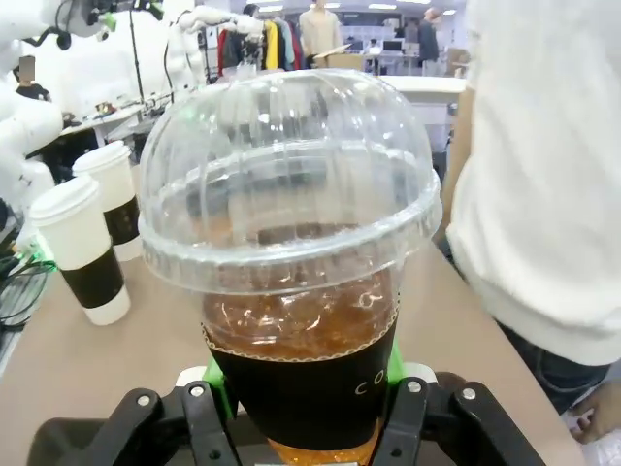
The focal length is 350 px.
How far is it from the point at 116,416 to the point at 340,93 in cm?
11.0

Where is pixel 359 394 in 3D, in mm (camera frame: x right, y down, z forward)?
(15, 47, 101)

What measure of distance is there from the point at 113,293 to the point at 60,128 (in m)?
0.64

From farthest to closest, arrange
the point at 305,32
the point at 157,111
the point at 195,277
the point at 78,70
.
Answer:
the point at 305,32, the point at 157,111, the point at 78,70, the point at 195,277

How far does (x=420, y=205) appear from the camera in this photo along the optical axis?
0.08 m

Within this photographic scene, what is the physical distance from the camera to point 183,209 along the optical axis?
83 mm

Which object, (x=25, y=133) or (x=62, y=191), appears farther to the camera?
(x=25, y=133)

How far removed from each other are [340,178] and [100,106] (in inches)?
99.58

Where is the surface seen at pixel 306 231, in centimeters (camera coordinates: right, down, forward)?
(-0.1, -0.3, 8.2)

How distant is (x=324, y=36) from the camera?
386.1 cm

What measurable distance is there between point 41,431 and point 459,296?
0.46m

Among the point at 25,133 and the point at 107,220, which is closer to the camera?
the point at 107,220

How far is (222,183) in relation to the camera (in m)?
0.08

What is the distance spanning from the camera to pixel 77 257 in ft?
1.03

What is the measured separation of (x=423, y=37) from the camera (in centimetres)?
492.9

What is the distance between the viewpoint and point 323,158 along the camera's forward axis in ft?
0.27

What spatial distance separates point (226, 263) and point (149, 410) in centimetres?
5.4

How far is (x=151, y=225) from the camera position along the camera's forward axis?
3.32 inches

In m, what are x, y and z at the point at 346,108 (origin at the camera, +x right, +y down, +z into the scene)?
(0.009, -0.034, 0.084)

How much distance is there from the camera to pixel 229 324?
0.293 ft

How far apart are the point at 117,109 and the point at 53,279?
2186 millimetres

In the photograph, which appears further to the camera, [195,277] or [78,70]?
[78,70]

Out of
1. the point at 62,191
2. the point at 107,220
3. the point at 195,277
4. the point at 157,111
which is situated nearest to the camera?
the point at 195,277
